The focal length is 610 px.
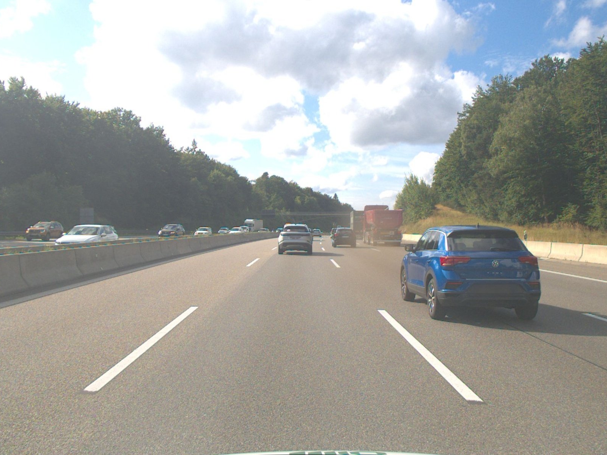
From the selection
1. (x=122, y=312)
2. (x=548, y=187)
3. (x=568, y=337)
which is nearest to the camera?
(x=568, y=337)

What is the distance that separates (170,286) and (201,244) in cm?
2335

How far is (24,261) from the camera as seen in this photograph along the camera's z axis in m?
14.3

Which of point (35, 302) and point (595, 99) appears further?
point (595, 99)

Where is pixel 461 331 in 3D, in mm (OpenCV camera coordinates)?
(2355, 1483, 9160)

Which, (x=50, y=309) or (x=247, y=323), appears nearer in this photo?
(x=247, y=323)

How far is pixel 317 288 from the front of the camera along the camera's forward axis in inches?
607

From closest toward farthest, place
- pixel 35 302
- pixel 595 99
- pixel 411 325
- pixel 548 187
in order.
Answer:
pixel 411 325 → pixel 35 302 → pixel 595 99 → pixel 548 187

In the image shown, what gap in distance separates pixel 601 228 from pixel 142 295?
5718cm

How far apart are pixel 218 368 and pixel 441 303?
4715mm

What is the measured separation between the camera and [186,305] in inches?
466

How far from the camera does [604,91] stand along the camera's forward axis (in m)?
65.3

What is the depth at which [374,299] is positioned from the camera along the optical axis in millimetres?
13000

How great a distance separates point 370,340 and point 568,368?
8.27 ft

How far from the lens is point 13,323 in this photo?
9.62 metres

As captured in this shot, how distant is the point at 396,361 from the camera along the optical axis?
23.1 ft

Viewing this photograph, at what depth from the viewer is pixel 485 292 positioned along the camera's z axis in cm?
858

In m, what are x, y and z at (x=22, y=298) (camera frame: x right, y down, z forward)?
(-5.80, 1.40, 12.67)

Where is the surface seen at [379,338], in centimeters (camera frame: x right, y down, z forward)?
(106, 147, 854)

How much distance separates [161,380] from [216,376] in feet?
1.85

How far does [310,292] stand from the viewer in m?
14.4

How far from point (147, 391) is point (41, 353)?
94.1 inches
